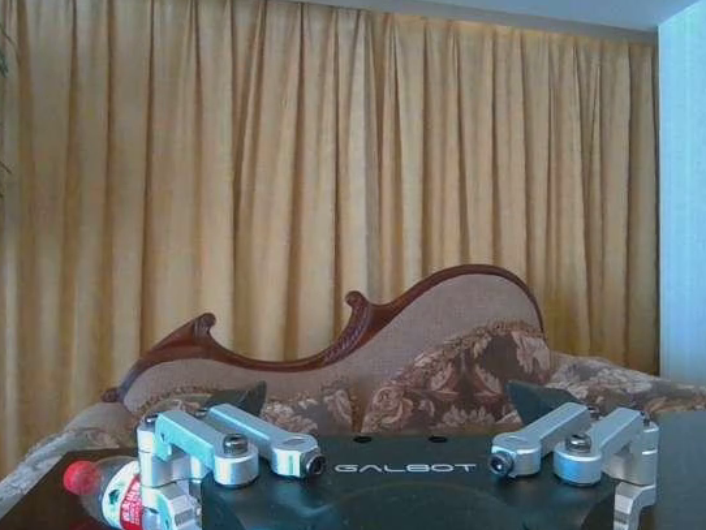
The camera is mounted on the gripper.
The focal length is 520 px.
Can you tell how far the bottle at (x=107, y=490) is from the camera (feet)? Number only. 1.6
What's the distance from my viewpoint to point (x=14, y=158) (feet)? Number only. 7.2
For this image, determine the depth of point (x=426, y=391). Give it in feet. Number only. 5.6
i need the depth for point (x=244, y=262)
Give it in feet. Number only. 7.9
The bottle at (x=107, y=490) and point (x=244, y=262): distance (feet)? Number only. 6.4
Could you estimate how far point (x=593, y=292) is from the camera (feet)? Number only. 9.2
How far away does point (x=590, y=211) sit from the point where this was shot (feet)? Number only. 9.2
